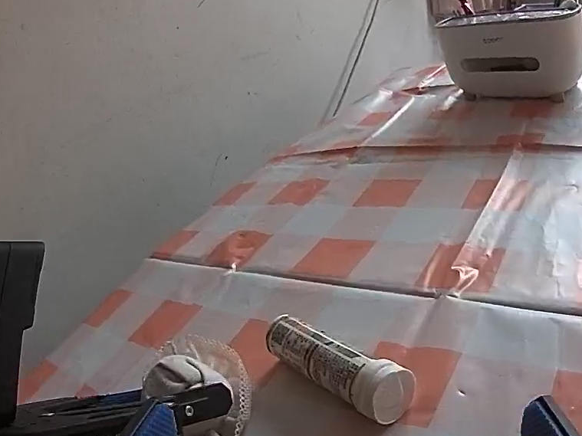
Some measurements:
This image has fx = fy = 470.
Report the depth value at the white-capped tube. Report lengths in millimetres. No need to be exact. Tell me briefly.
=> Its depth is about 233 millimetres.
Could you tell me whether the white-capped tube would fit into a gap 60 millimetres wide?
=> yes
